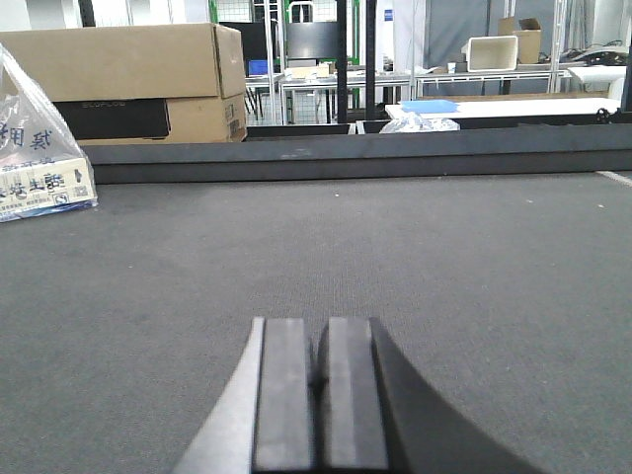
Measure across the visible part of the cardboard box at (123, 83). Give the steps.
Actual size ≈ 20.6 cm
Opposite edges: (121, 26), (126, 142)
Size in the image = sqrt((126 - 121)^2 + (142 - 26)^2) = 116 px
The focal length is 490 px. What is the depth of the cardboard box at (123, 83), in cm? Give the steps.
Distance from the camera = focal length * actual size / size in the image = 490 * 20.6 / 116 = 87.0 cm
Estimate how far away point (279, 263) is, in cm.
57.0
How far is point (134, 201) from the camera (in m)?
0.830
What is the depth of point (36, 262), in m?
0.604
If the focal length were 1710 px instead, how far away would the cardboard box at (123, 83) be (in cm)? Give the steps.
Distance from the camera = focal length * actual size / size in the image = 1710 * 20.6 / 116 = 303.7 cm
